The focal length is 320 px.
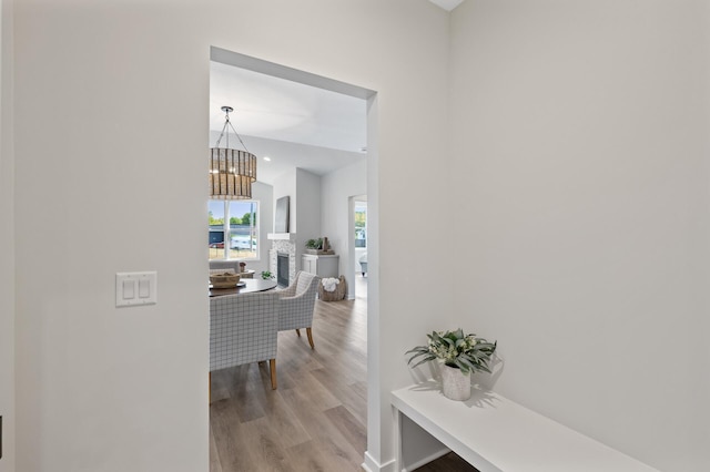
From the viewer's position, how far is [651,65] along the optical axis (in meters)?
1.15

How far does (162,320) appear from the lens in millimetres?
1184

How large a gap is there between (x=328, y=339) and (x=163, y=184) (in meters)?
3.26

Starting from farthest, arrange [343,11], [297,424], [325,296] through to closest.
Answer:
[325,296]
[297,424]
[343,11]

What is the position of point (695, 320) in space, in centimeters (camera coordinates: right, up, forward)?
(111, -28, 105)

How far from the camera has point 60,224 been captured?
104cm

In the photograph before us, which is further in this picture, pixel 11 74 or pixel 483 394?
pixel 483 394

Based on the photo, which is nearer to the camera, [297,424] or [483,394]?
[483,394]

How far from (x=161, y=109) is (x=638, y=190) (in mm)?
1771

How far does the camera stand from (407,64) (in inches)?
71.1

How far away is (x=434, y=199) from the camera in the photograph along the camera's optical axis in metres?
1.89

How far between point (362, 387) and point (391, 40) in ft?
8.51

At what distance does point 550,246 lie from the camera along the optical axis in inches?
57.7

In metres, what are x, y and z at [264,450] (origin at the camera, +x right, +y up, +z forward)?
(-0.56, -1.32, 1.99)

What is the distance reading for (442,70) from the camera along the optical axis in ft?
6.37

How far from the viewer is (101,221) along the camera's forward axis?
109 cm

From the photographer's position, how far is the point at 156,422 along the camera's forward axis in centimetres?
118

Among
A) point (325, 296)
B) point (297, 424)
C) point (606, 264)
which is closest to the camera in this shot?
point (606, 264)

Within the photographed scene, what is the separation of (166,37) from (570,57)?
164 centimetres

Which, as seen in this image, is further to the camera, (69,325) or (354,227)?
(354,227)

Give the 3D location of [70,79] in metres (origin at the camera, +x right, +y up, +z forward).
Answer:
(-0.93, 0.51, 1.06)

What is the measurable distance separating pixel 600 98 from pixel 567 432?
1395 mm

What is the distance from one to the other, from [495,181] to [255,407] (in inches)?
92.0
